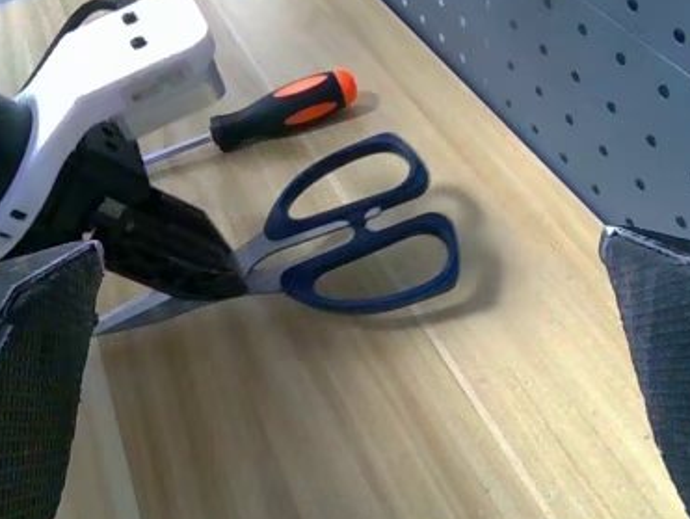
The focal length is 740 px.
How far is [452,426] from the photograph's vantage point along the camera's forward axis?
0.299 meters

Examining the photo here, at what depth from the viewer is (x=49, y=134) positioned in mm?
237

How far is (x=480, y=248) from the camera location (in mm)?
353

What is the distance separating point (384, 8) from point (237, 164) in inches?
6.50

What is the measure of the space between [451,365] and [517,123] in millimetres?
152

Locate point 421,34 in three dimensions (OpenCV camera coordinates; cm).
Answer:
(4.9, -14.6, 47.3)

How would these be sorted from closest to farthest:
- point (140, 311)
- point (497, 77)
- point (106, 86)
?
point (106, 86) < point (140, 311) < point (497, 77)

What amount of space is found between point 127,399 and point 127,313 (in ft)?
0.137

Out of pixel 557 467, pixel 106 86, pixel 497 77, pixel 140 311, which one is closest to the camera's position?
pixel 106 86

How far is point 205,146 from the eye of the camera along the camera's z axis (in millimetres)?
432

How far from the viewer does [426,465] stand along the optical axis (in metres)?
0.290

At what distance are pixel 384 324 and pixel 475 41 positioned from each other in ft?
0.598

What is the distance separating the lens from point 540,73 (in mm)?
364

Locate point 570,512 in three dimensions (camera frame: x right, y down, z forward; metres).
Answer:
(0.080, 0.090, 0.273)

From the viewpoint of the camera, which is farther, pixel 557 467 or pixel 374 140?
pixel 374 140

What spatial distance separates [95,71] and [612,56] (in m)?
0.221

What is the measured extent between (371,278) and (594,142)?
13.3 centimetres

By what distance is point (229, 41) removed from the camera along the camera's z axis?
0.495 meters

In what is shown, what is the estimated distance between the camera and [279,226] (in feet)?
1.198

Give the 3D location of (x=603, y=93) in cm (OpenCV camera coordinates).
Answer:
(12.1, -7.8, 35.0)

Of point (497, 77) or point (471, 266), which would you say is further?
point (497, 77)

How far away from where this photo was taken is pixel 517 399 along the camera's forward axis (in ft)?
0.993

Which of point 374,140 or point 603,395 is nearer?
point 603,395
